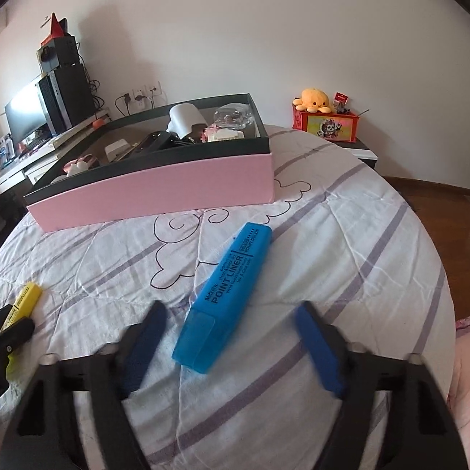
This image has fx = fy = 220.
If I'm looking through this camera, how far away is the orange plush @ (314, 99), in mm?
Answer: 849 mm
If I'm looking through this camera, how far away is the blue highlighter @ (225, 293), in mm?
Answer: 118 mm
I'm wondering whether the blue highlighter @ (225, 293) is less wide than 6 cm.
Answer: yes
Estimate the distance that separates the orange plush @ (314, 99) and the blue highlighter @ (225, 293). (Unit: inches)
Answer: 44.0 in
